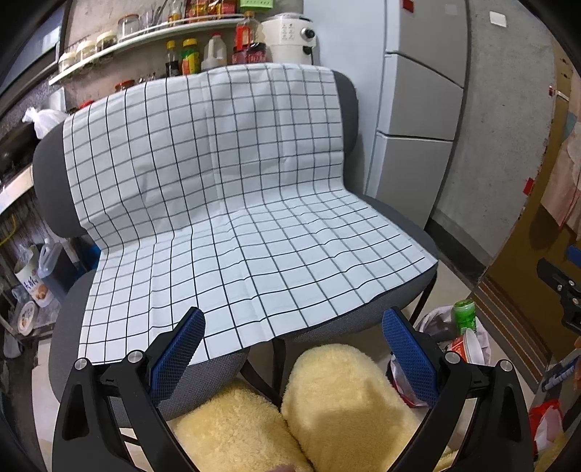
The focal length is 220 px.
The z-distance from the camera to the checked cloth located at x=232, y=203 is 52.3 centimetres.
The z-distance from the camera to the spot at pixel x=177, y=394 is 21.2 centimetres.
The z-distance from the camera to the spot at pixel x=231, y=410 is 24.1 centimetres.
The z-distance from the camera to the spot at pixel x=415, y=166 is 70.5 centimetres.
The z-distance from the camera to the spot at pixel x=211, y=408 is 23.1 centimetres.
The z-distance from the camera to the spot at pixel x=255, y=329 is 27.8 centimetres.
The spot at pixel x=171, y=103 is at a depth of 33.5 centimetres.
